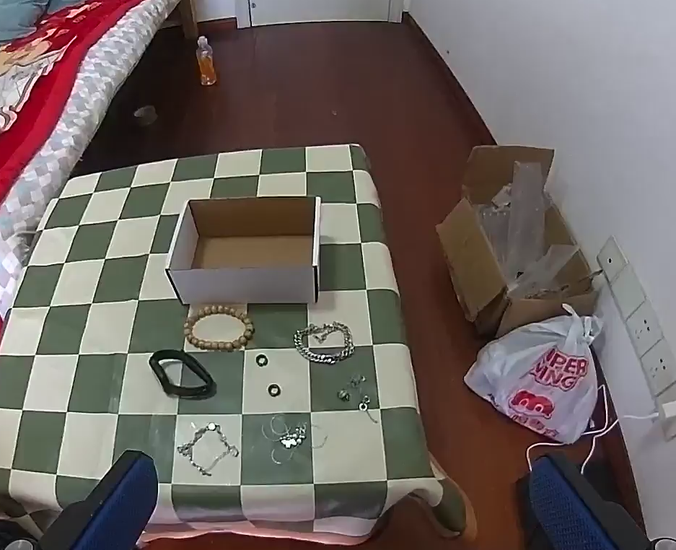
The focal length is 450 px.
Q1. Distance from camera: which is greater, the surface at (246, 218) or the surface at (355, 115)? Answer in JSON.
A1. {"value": "surface at (355, 115)"}

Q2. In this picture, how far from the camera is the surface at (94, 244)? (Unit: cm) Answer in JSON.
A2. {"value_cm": 62.7}

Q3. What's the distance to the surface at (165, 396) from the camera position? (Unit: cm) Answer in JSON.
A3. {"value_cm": 47.8}

